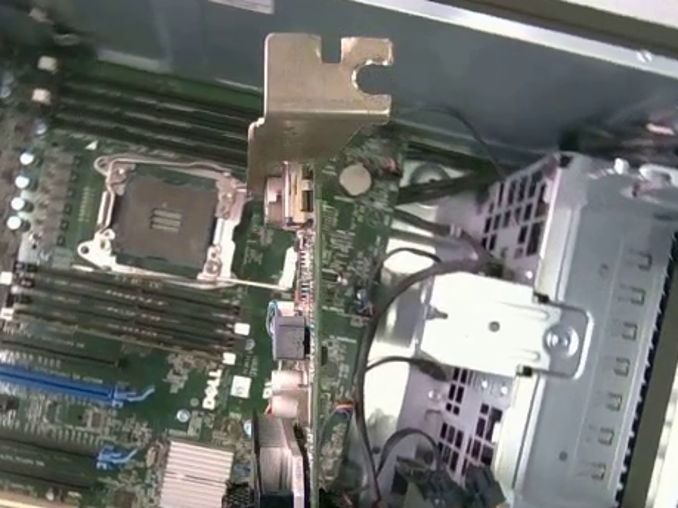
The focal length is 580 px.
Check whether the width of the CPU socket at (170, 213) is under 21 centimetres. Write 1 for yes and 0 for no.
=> 1
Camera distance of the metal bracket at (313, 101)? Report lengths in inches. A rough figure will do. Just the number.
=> 4
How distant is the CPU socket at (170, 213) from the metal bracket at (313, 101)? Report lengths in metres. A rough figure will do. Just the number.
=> 0.27
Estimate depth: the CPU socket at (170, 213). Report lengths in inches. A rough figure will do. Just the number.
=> 15
